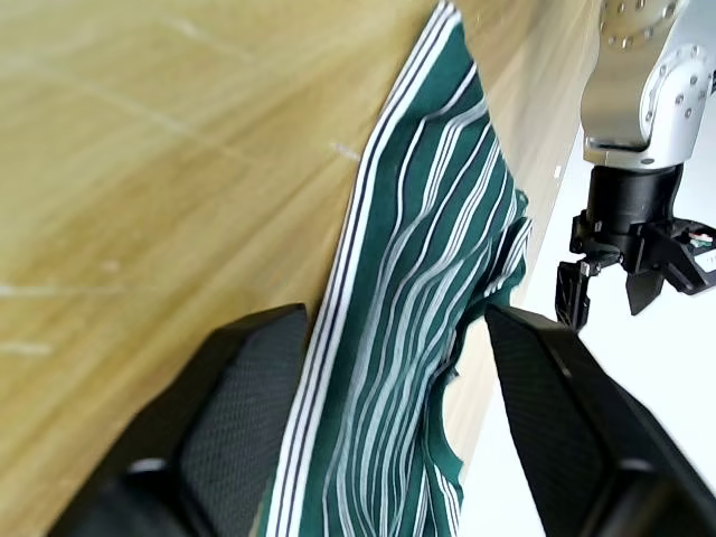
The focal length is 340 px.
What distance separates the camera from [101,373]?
0.253 feet

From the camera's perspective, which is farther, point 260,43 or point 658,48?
point 658,48

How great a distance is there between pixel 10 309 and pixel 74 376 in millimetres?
19

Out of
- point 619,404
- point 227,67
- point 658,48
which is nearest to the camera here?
point 619,404

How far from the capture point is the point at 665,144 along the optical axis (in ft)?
0.724

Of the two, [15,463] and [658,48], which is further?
[658,48]

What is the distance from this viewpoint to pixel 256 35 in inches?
3.23

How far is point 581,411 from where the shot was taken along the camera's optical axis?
5.9 centimetres

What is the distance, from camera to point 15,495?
68 mm

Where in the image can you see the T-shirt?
[425, 292]

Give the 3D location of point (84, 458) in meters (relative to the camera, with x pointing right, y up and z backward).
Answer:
(-0.064, -0.040, -0.078)

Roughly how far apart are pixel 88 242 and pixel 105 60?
0.114ft

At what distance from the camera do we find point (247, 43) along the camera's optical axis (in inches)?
3.20

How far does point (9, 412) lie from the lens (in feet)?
0.212

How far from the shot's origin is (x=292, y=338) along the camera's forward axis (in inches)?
3.54

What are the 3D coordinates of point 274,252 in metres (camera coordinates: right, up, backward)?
(-0.025, 0.010, -0.098)

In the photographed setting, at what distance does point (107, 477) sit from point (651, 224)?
0.328 meters

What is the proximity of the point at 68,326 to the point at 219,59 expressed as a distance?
6.7 centimetres
